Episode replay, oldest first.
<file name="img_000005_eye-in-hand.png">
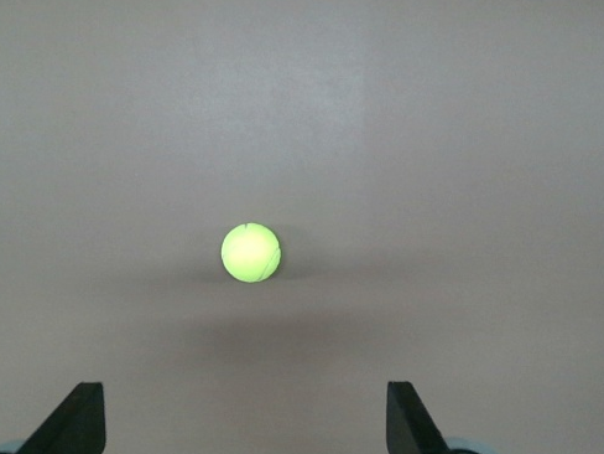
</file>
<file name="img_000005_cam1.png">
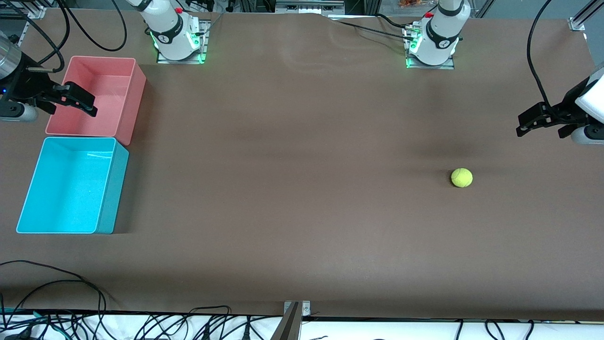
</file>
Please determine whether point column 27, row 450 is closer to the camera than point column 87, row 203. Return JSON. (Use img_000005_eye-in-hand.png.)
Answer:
{"answer": true}
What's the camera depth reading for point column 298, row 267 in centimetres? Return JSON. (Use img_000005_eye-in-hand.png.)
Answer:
{"answer_cm": 55.8}
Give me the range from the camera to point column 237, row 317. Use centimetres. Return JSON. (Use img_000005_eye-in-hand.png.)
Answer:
{"answer_cm": 56.4}
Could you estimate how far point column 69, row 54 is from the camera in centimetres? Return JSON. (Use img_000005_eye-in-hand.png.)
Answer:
{"answer_cm": 51.1}
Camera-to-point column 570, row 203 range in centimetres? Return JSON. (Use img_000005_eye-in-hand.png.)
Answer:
{"answer_cm": 56.0}
